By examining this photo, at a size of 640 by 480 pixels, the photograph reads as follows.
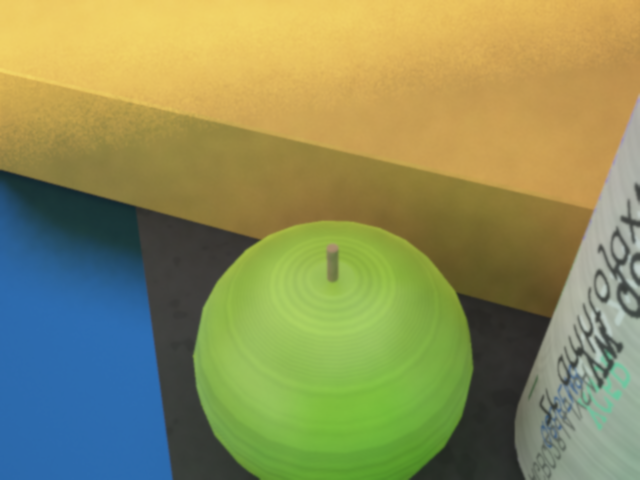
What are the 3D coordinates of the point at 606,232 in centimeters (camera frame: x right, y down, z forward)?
(5.2, -0.1, 13.1)

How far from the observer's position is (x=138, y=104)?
0.22 metres

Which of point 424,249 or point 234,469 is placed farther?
point 424,249

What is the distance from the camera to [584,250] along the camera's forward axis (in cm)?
14.4

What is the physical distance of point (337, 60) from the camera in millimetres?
236

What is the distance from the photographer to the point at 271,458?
0.520 feet

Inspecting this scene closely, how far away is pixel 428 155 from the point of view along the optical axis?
20.5cm

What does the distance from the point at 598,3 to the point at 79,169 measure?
19.3cm

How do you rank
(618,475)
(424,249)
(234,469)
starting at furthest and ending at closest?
(424,249) > (234,469) > (618,475)

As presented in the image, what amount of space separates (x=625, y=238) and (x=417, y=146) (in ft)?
0.30

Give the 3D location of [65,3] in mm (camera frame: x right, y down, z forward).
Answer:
(-92, -85, 261)

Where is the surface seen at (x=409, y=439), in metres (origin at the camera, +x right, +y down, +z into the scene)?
(0.019, 0.043, 0.157)

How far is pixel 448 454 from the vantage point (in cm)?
20.0

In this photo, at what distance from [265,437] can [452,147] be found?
0.325 feet

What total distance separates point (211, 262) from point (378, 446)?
4.37 inches

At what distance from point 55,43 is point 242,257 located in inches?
4.71

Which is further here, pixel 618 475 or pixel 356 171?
pixel 356 171

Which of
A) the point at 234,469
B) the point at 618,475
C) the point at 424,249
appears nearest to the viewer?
the point at 618,475

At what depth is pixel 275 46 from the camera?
241mm

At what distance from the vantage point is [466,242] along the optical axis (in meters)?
0.22

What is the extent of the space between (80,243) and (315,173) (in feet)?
0.30

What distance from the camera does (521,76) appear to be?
0.750 ft

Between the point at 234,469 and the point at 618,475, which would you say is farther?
the point at 234,469
